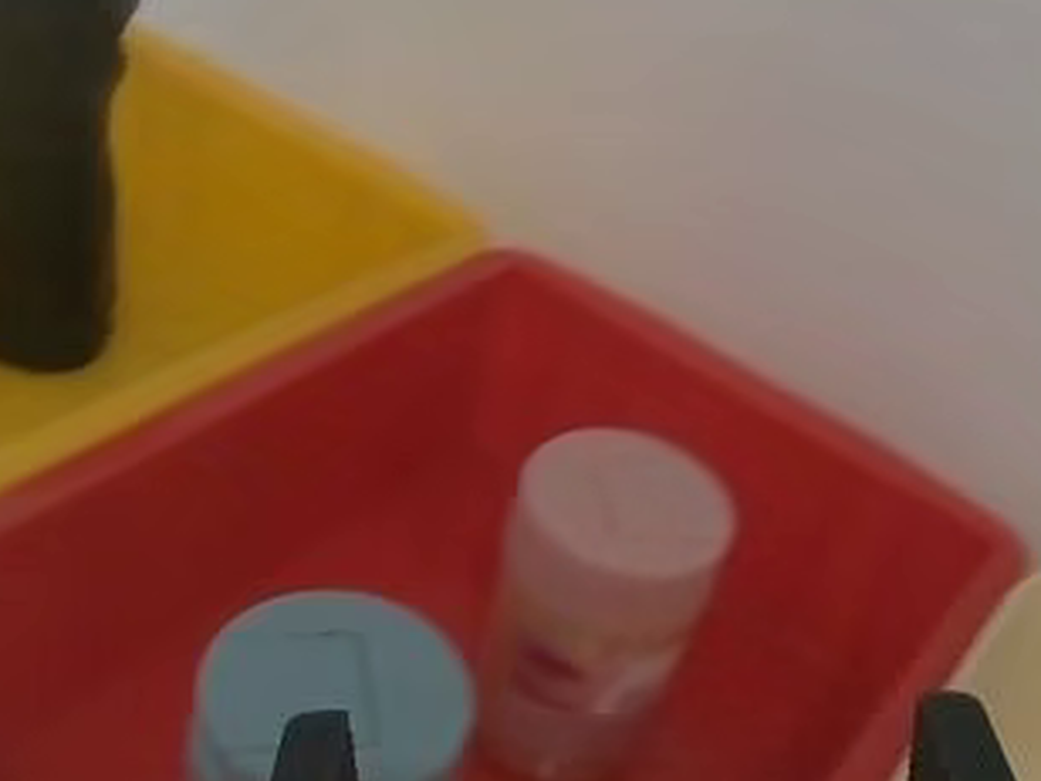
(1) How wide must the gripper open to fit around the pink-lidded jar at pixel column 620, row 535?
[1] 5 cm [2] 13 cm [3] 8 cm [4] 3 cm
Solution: 1
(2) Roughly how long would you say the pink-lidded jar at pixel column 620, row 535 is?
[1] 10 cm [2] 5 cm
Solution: 1
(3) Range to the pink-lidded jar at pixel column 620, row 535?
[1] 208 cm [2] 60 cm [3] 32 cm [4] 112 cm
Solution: 3
